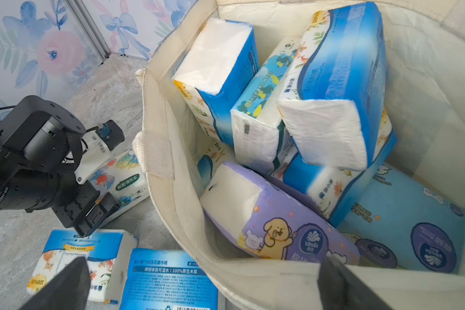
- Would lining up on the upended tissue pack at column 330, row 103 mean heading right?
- Yes
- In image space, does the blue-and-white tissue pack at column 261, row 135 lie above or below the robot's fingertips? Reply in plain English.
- The blue-and-white tissue pack at column 261, row 135 appears above the robot's fingertips in the image.
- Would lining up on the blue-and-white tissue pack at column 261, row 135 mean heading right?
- Yes
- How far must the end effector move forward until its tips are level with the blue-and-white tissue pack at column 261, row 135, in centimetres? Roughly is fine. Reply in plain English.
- In the gripper's forward direction, the gap from the tips to the blue-and-white tissue pack at column 261, row 135 measures 17 centimetres.
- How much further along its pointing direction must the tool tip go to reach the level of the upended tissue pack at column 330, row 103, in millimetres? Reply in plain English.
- Counting only the direction the gripper points, the upended tissue pack at column 330, row 103 is ahead of the jaw tips by 125 millimetres.
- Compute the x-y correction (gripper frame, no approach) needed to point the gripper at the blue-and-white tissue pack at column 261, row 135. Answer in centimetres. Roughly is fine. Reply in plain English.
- To line the gripper up with the blue-and-white tissue pack at column 261, row 135 in its own frame, it should move 5 centimetres right and 4 centimetres down.
